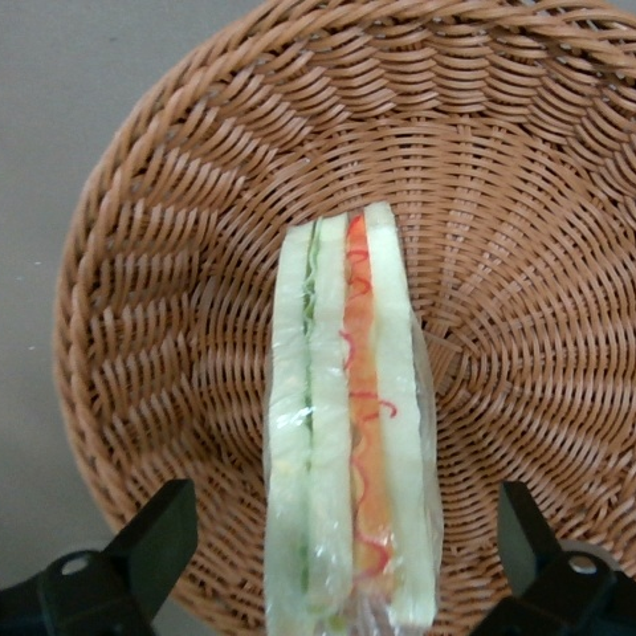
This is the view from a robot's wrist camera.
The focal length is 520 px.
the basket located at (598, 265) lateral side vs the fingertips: right
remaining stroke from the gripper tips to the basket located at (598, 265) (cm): 7.2
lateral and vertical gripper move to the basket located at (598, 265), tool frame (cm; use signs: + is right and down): [10.4, -6.7]
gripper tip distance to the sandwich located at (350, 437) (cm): 2.1
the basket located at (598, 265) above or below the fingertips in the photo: above
